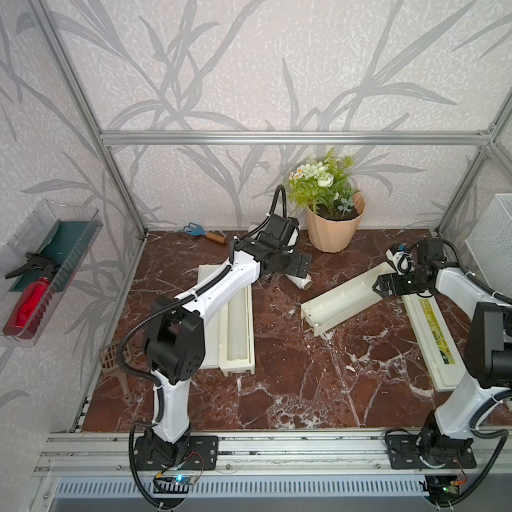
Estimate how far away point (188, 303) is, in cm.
51.8
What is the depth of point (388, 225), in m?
1.268
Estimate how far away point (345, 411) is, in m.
0.814
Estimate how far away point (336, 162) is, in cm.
95.9
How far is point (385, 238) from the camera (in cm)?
120.9
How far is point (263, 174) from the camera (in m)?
1.087
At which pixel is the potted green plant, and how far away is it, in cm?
(322, 186), 94.1 cm
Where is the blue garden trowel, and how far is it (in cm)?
(191, 229), 123.8 cm
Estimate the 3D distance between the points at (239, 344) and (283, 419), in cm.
22.0
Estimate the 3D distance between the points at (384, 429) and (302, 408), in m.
0.209
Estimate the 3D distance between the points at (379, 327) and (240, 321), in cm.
42.6
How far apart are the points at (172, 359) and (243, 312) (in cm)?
41.8
